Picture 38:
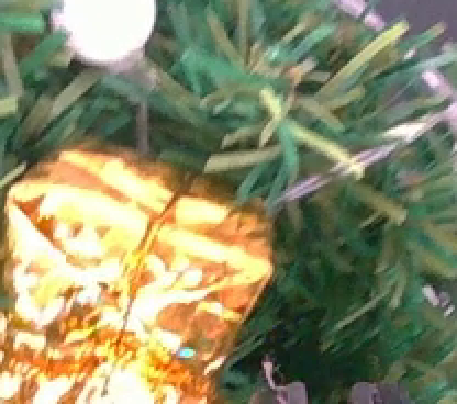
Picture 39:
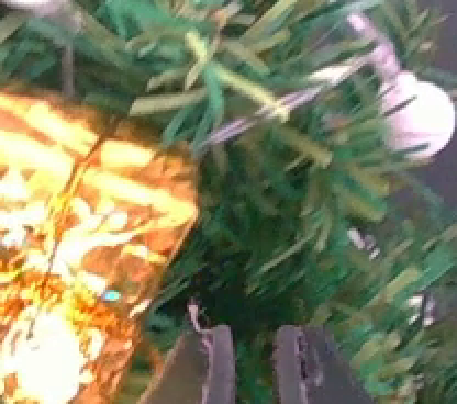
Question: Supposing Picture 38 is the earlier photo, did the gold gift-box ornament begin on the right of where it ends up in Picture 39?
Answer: yes

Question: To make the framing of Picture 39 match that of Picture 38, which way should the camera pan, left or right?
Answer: left

